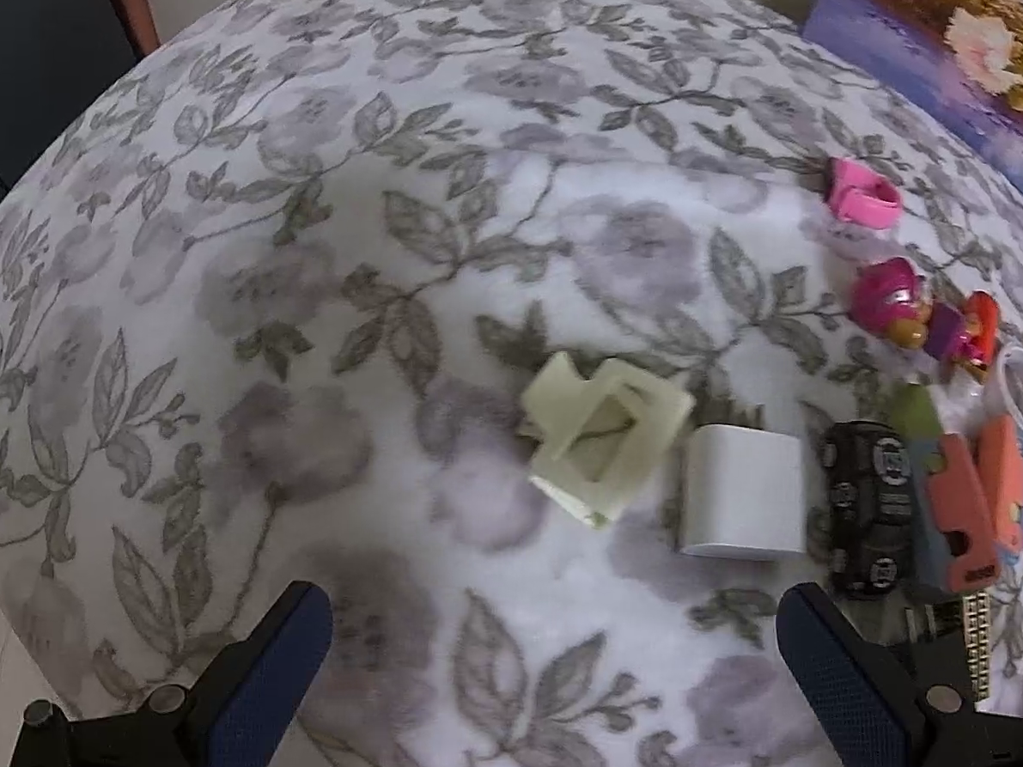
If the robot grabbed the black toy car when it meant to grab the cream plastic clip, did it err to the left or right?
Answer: right
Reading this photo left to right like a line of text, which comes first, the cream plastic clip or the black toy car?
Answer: the cream plastic clip
